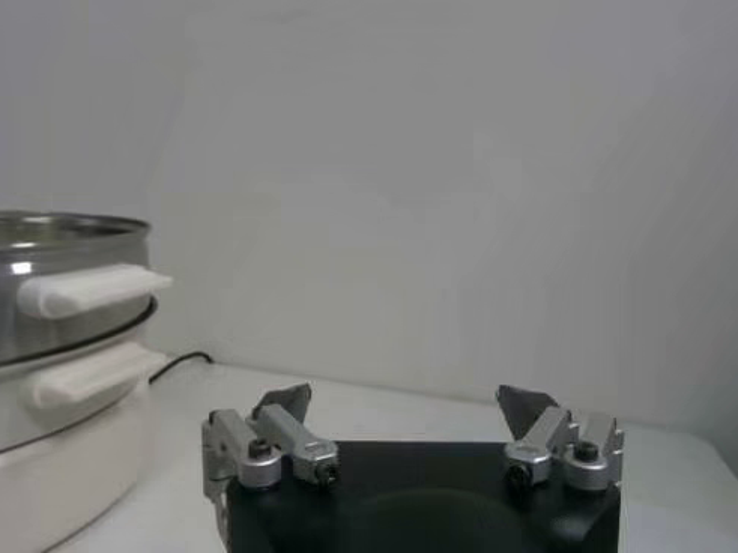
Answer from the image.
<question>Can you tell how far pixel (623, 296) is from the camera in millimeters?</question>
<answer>546 mm.</answer>
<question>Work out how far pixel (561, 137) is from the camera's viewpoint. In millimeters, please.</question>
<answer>533 mm, roughly.</answer>
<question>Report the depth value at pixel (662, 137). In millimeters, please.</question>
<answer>About 505 mm.</answer>
